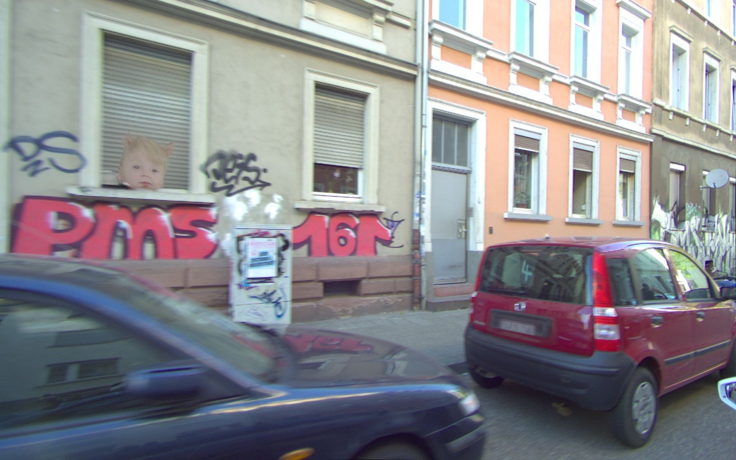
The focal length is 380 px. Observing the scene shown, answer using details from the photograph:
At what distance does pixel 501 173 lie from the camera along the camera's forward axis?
8162mm

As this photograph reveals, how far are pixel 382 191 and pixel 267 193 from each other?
2004mm

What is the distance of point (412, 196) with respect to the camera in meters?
6.91

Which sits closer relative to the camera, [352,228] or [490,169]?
[352,228]

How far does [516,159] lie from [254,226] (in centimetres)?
649

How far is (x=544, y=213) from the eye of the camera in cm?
879

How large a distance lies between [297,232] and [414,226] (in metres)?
2.17

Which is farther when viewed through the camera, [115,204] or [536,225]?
[536,225]

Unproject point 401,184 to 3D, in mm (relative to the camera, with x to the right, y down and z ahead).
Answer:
(554, -834, 6802)

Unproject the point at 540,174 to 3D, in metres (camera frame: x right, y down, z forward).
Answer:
(3.99, -1.32, 8.86)

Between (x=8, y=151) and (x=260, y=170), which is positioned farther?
(x=260, y=170)

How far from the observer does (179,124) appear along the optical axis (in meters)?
5.14

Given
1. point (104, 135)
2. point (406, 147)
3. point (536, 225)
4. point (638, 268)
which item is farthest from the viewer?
point (536, 225)

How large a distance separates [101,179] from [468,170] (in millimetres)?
6268

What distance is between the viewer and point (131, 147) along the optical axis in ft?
17.5

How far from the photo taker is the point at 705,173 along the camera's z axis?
13.0 m

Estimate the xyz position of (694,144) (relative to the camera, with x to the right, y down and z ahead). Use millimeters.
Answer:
(11238, -2934, 13106)

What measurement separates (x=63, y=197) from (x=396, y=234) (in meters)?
4.72

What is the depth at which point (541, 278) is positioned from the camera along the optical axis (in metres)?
4.25

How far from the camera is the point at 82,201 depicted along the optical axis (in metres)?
4.47

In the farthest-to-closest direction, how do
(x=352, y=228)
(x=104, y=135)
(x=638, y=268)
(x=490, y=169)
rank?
(x=490, y=169)
(x=352, y=228)
(x=104, y=135)
(x=638, y=268)

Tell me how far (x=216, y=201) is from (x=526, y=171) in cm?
726

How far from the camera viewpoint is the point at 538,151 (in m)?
8.83
